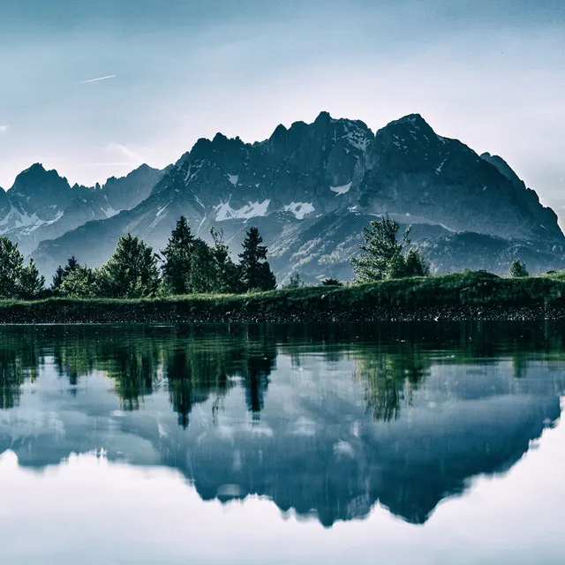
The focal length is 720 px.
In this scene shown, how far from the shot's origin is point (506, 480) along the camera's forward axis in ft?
35.3

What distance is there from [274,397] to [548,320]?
2369 inches

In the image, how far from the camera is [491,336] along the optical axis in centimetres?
4438

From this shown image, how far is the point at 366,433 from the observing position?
1395cm

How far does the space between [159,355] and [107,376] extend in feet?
29.1

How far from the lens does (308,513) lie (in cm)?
942

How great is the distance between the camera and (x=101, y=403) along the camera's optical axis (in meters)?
19.1

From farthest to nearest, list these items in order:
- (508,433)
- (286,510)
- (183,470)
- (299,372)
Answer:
(299,372) > (508,433) > (183,470) > (286,510)

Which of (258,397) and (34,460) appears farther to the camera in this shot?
(258,397)

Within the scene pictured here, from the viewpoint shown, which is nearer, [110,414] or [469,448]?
[469,448]

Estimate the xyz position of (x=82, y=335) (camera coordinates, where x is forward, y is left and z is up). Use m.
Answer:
(61.94, 17.17, -4.51)

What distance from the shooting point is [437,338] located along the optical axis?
4338 centimetres

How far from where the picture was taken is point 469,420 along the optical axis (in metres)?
15.1

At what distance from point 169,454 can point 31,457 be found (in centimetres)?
251

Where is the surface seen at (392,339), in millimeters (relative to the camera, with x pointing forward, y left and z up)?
(43469, -6625, -3432)

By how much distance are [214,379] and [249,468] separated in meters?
12.1

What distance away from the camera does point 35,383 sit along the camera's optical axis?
78.6 ft

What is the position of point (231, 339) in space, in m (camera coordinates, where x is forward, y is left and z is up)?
(48.56, 3.42, -3.83)

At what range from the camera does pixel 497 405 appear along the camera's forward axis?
55.9 ft

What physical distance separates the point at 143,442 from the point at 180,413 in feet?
9.51

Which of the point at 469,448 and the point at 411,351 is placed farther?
the point at 411,351

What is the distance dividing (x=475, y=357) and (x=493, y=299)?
171 feet

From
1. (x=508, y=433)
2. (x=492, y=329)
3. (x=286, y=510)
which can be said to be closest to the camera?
(x=286, y=510)
